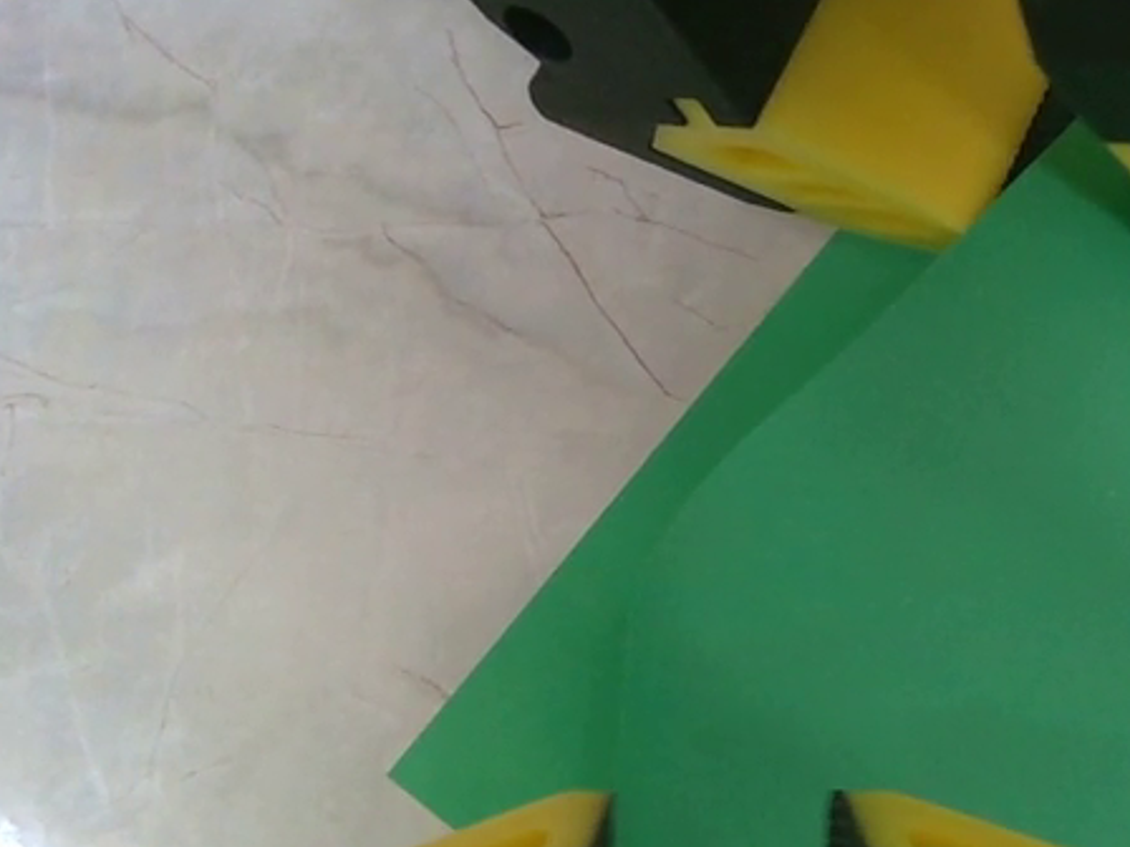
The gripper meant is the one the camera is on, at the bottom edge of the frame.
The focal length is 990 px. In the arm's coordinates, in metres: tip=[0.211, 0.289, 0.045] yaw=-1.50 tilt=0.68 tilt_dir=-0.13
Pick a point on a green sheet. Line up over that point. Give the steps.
Green sheet: at (1035, 568)
Spot straight below the gripper: (687, 803)
Error right in the image ≈ 0.043 m
Error up in the image ≈ 0.028 m
Image right, in the arm's axes = (cos(yaw), sin(yaw)) = (cos(-1.50), sin(-1.50)) = (0.071, -0.997)
Image up, in the arm's axes = (-sin(yaw), cos(yaw)) = (0.997, 0.071)
Move = error right × image right + error up × image up = 0.043 × (0.071, -0.997) + 0.028 × (0.997, 0.071) = (0.031, -0.041) m
Goal = tip + move = (0.211, 0.289) + (0.031, -0.041) = (0.242, 0.248) m
Length of the move = √(0.031² + (-0.041)²) = 0.051 m
Lined up before the move (within 0.02 m)? 0.051 ≥ 0.02, so no
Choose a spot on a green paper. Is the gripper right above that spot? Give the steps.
Green paper: at (525, 732)
Spot straight below the gripper: (687, 803)
Error right in the image ≈ -0.020 m
Error up in the image ≈ 0.008 m
Image right, in the arm's axes = (cos(yaw), sin(yaw)) = (cos(-1.50), sin(-1.50)) = (0.071, -0.997)
Image up, in the arm's axes = (-sin(yaw), cos(yaw)) = (0.997, 0.071)
Move = error right × image right + error up × image up = -0.020 × (0.071, -0.997) + 0.008 × (0.997, 0.071) = (0.007, 0.021) m
Goal = tip + move = (0.211, 0.289) + (0.007, 0.021) = (0.218, 0.310) m
Length of the move = √(0.007² + 0.021²) = 0.022 m
Lined up (within 0.02 m)? 0.022 ≥ 0.02, so no
